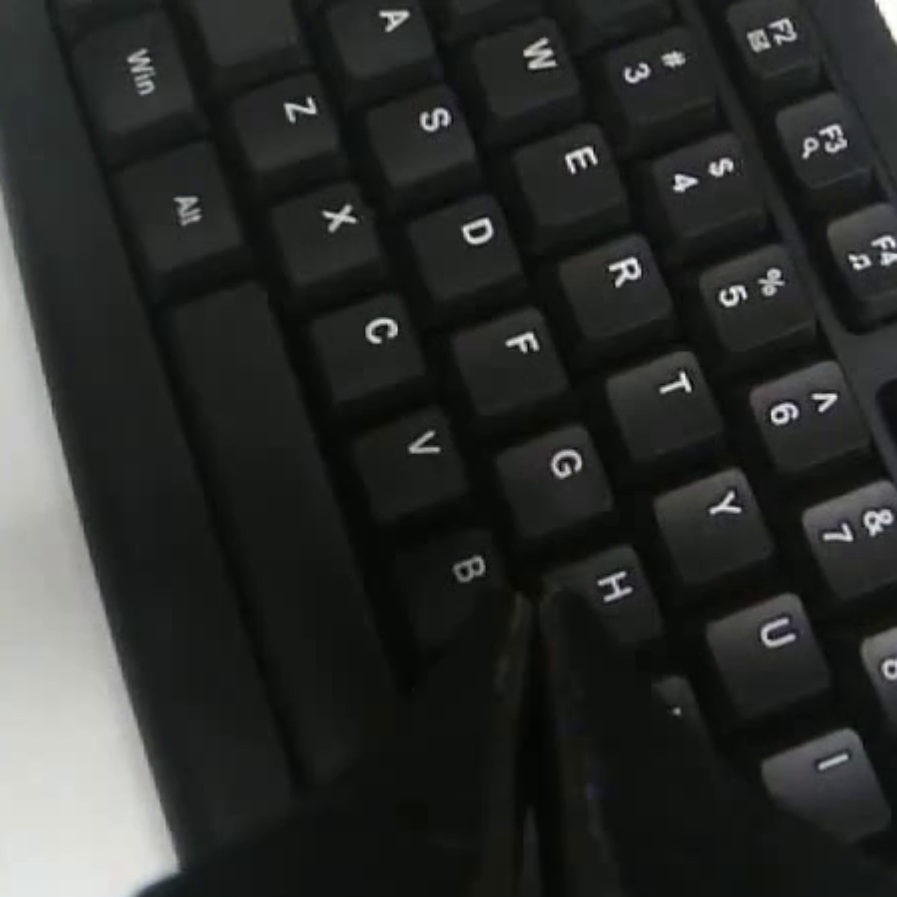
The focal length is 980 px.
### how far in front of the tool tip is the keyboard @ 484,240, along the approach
Around 5.1 cm to go.

